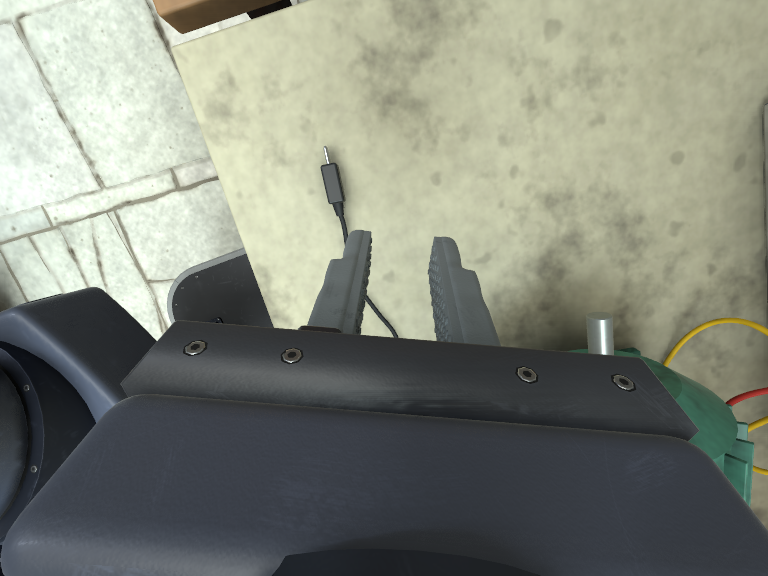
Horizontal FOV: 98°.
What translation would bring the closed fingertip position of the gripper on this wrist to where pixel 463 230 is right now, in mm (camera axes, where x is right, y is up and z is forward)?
(58, 30, 116)

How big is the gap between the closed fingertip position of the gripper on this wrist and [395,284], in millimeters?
128

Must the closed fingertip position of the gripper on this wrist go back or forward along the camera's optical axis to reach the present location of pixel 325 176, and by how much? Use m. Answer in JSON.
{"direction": "forward", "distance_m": 0.095}

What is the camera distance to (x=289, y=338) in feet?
0.25

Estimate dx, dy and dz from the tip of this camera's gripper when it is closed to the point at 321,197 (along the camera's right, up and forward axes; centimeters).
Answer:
(-5.9, 5.7, 11.2)

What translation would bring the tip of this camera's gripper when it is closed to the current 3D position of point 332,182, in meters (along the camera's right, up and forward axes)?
(-0.048, 0.064, 0.096)

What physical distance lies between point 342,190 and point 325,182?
0.01 m

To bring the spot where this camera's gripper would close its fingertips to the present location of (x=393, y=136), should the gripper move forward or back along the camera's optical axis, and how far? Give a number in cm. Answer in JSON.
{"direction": "forward", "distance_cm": 10.0}

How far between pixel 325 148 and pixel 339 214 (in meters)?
0.05

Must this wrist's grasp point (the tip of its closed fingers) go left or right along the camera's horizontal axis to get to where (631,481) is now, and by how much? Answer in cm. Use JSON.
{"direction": "right", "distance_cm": 3.1}

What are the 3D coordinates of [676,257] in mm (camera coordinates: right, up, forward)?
(246, 26, 281)

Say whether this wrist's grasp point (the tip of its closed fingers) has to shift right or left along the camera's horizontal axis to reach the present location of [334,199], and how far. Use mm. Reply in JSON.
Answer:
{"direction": "left", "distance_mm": 47}

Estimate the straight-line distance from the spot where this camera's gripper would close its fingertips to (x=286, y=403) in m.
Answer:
0.11

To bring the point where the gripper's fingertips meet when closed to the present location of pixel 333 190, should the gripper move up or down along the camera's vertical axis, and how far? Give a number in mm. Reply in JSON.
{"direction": "up", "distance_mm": 58}

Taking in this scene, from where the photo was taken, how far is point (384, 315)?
0.973 feet

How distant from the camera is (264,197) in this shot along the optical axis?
0.28m

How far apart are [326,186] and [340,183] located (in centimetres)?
1.1

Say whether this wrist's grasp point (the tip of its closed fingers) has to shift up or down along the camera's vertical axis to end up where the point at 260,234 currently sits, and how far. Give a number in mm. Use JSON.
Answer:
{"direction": "up", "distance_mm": 27}

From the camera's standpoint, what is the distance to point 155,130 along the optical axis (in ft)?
3.38

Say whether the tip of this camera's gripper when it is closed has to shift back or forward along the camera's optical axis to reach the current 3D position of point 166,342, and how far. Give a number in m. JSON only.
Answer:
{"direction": "back", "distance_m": 0.090}
